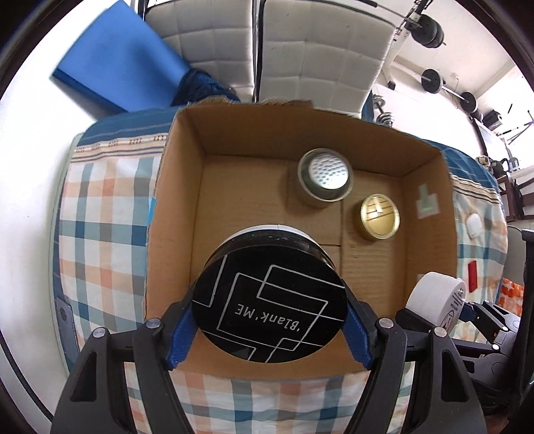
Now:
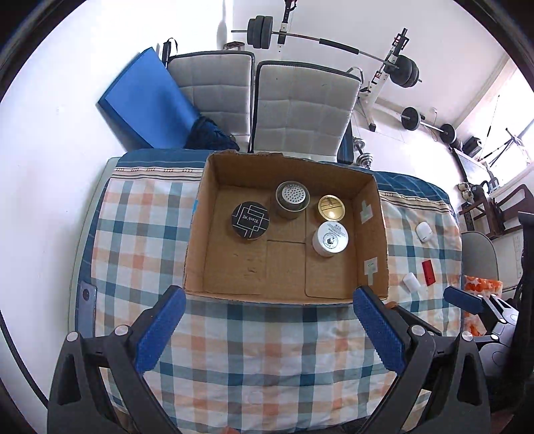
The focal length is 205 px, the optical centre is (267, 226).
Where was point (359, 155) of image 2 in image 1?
[380, 114]
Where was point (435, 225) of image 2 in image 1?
[484, 218]
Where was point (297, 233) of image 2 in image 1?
[330, 229]
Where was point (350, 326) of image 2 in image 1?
hidden
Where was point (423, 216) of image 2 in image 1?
[474, 206]
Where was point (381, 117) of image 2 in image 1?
[401, 76]
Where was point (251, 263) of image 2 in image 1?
hidden
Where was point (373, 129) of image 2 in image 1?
[392, 87]
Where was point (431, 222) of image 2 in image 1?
[481, 213]
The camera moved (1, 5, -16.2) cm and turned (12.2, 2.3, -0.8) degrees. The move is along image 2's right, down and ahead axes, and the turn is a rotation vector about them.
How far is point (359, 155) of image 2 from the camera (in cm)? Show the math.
In image 1: (380, 114)
Lens distortion: too large to triangulate
Depth by eye ≈ 136.3 cm
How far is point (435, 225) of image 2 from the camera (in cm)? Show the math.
In image 1: (484, 218)
Lens distortion: too large to triangulate
Depth by eye ≈ 45.0 cm
